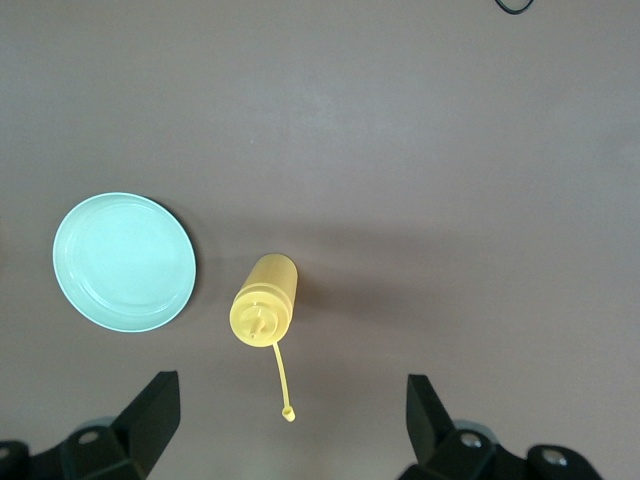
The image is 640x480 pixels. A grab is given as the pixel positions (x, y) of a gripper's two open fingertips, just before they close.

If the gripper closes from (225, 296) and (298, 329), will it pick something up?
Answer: Yes

